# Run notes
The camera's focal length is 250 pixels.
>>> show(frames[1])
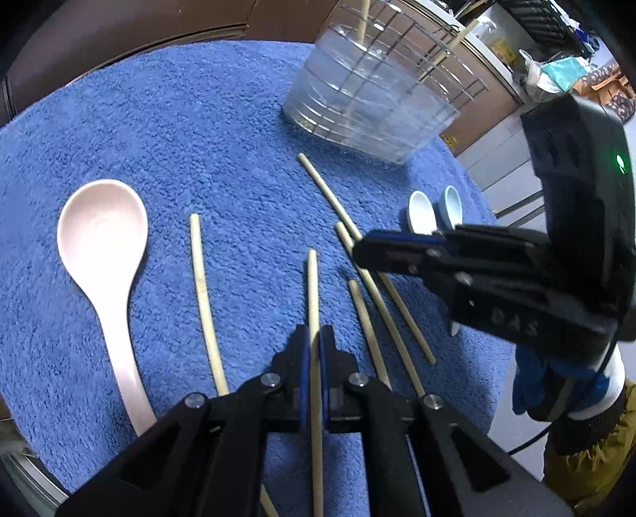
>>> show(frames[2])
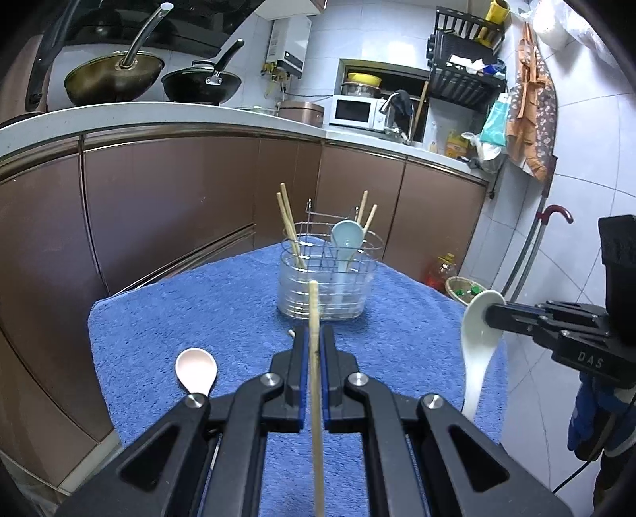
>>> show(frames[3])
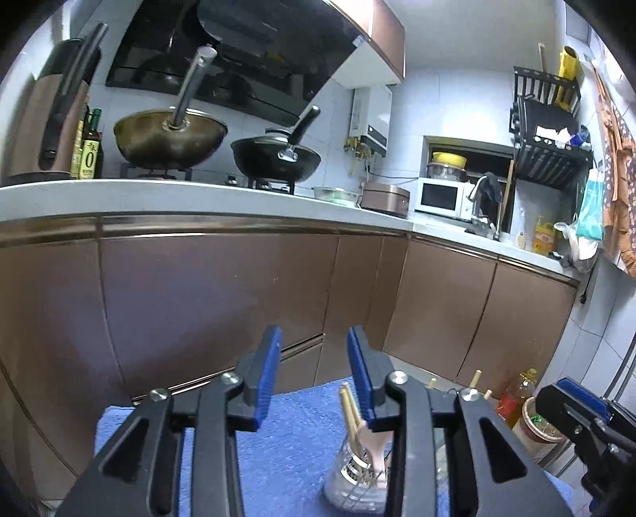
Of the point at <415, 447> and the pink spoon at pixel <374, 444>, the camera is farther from the pink spoon at pixel <374, 444>.
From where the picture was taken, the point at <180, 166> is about 52.2 centimetres away.
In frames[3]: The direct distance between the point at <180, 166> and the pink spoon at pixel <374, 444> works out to 68.0 centimetres.
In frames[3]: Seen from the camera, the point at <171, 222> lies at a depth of 32.1 centimetres.
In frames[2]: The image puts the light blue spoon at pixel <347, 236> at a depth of 35.5 centimetres.
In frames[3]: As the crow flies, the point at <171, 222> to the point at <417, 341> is 118.8 centimetres.
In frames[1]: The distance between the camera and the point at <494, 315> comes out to 7.5 centimetres.
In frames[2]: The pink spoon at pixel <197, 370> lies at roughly 24.3 centimetres from the camera.
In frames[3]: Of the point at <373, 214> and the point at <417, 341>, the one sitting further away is the point at <417, 341>.
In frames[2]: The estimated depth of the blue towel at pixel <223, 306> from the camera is 37.4 centimetres.
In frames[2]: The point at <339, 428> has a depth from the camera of 6.6 centimetres.
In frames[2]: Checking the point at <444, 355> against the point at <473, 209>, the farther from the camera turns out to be the point at <473, 209>.
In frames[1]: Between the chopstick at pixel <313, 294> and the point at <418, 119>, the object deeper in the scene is the point at <418, 119>.
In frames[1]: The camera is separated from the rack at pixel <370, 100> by 14.8 centimetres.
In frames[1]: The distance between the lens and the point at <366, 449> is 5.0 centimetres.
